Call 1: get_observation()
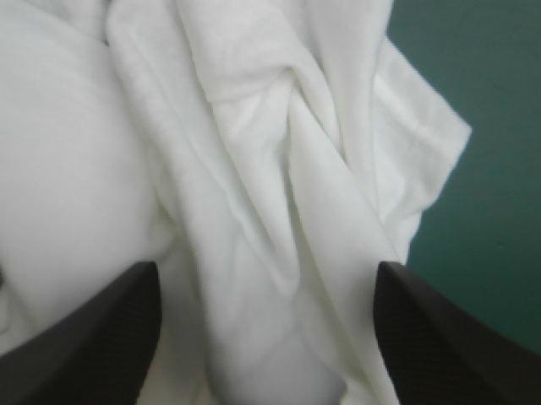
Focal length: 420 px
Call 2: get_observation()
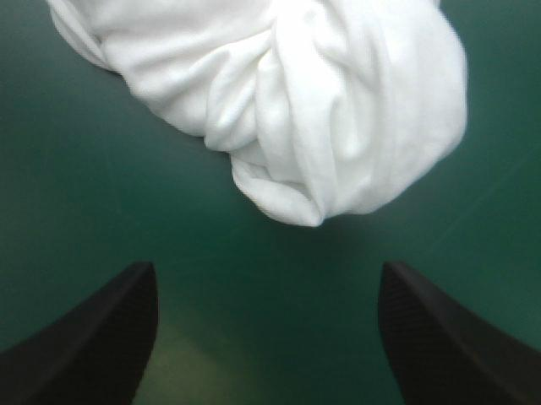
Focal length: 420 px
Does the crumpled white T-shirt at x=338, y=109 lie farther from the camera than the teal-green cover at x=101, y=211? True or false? false
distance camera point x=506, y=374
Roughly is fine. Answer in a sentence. Its depth is about 7 centimeters.
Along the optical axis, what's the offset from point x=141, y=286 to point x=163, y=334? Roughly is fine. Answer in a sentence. Point x=163, y=334 sits 11 centimeters further back.
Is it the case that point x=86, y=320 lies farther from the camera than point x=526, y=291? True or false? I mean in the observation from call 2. false
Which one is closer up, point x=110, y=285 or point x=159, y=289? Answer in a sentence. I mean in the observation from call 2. Point x=110, y=285 sits closer.
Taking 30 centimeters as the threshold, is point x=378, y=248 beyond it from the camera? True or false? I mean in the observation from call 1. false
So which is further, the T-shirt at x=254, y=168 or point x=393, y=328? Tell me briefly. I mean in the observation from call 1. Probably the T-shirt at x=254, y=168.
